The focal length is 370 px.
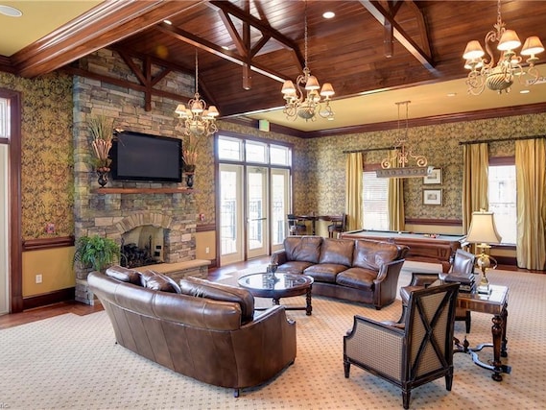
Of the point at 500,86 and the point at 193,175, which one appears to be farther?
the point at 193,175

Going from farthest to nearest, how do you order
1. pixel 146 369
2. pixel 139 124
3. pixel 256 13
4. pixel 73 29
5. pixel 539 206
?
pixel 539 206 > pixel 139 124 > pixel 256 13 > pixel 73 29 > pixel 146 369

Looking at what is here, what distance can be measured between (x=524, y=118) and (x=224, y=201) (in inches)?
270

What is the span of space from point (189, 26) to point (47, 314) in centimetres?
442

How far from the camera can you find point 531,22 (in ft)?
14.7

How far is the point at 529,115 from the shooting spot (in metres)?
7.86

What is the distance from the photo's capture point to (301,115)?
14.2ft

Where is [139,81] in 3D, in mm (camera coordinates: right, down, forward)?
(-2270, -2109, 6367)

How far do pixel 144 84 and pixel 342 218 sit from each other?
6.24 m

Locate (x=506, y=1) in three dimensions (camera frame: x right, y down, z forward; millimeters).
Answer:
(2795, -2438, 4369)

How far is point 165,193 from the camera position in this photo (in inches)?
268

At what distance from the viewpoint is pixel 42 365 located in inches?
141

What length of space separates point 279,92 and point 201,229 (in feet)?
10.7

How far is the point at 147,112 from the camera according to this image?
21.3 ft

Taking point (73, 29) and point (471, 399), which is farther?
point (73, 29)

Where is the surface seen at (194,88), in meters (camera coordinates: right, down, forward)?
(-1.56, -2.31, 7.40)

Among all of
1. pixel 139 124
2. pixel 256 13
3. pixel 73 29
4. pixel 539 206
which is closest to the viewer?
pixel 73 29

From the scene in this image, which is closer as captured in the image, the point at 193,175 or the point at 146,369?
the point at 146,369

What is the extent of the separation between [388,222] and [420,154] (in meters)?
1.93

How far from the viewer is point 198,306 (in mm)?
2802

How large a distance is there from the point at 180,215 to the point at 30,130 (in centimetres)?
273

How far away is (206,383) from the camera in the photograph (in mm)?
3112

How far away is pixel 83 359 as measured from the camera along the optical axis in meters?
3.68
